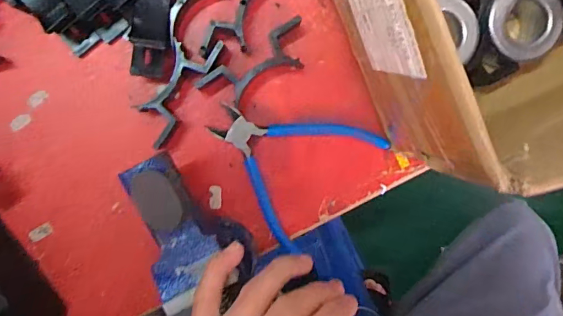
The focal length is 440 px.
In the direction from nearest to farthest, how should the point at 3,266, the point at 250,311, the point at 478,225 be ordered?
the point at 250,311 → the point at 3,266 → the point at 478,225

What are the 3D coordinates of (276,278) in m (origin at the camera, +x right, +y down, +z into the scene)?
(-0.003, 0.075, 0.274)

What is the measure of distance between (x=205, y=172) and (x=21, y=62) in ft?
0.582

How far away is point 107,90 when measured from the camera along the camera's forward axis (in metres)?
0.375

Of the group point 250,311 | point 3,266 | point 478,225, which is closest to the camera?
point 250,311

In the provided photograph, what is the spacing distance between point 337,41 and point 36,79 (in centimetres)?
25.7

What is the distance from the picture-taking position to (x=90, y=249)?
381 mm

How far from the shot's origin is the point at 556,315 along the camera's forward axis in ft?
1.880

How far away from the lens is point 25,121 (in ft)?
1.209

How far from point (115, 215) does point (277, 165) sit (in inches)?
5.76

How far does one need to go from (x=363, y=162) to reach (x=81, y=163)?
24.6 cm

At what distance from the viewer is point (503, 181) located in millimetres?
207

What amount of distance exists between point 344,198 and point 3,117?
0.973ft

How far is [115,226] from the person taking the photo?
38.3 cm

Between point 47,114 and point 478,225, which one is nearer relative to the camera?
point 47,114

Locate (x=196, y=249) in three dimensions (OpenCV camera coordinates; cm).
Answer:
(-5.8, 6.2, 29.7)

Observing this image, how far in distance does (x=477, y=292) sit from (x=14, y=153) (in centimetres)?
58.7

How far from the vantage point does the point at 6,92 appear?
0.362 m

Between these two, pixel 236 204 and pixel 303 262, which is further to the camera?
pixel 236 204

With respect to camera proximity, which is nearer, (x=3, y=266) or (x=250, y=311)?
(x=250, y=311)

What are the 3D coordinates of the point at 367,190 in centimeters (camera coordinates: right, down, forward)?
(7.7, 2.9, 39.3)

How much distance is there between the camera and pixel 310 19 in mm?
377

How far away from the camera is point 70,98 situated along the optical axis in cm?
37.2
